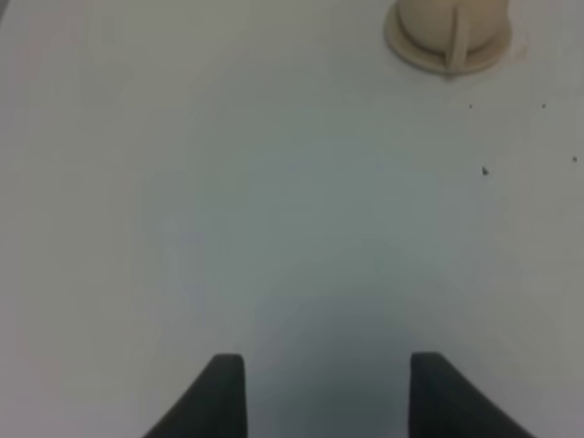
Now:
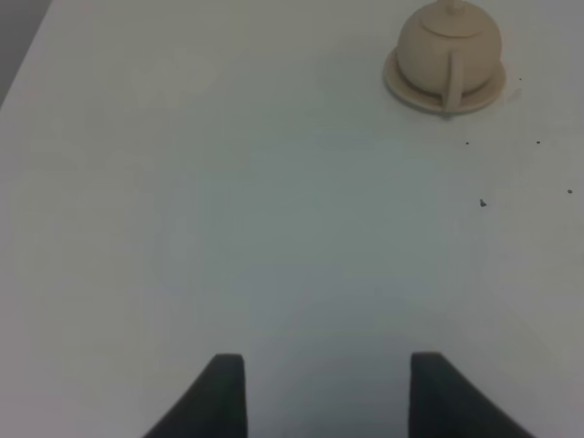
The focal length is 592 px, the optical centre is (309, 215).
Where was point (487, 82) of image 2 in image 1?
[493, 39]
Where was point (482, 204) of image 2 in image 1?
[484, 172]
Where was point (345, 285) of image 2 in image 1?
[342, 255]
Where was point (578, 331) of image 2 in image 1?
[579, 303]
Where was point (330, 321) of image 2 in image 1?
[327, 292]
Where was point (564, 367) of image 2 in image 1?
[564, 340]
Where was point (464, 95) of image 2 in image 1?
[469, 53]
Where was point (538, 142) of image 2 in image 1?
[543, 106]
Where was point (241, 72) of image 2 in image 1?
[234, 26]
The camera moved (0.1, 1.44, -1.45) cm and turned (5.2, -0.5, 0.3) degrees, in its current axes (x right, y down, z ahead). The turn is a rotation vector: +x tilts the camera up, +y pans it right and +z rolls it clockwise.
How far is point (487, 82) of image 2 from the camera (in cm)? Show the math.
In image 1: (493, 39)
Lens distortion: small
Corrected for the turn = (493, 39) rotated by (-5.2, 0.5, -0.3) degrees = (494, 95)
Disparity in y = 95 − 82 = 13 px
Pixels from centre = 95 − 215 = -120 px
Depth = (focal length × move down − pixels from centre × move ahead) ÷ disparity = (592 × 1.44 − (-120) × (-1.45)) ÷ 13 = (852.48 − 174) ÷ 13 = 678.48 ÷ 13 = 52.2 cm
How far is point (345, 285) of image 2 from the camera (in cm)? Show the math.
In image 1: (342, 255)
Lens distortion: small
Corrected for the turn = (342, 255) rotated by (-5.2, 0.5, -0.3) degrees = (348, 309)
Disparity in y = 309 − 285 = 24 px
Pixels from centre = 309 − 215 = 94 px
Depth = (focal length × move down − pixels from centre × move ahead) ÷ disparity = (592 × 1.44 − 94 × (-1.45)) ÷ 24 = (852.48 − (-136.3)) ÷ 24 = 988.78 ÷ 24 = 41.2 cm
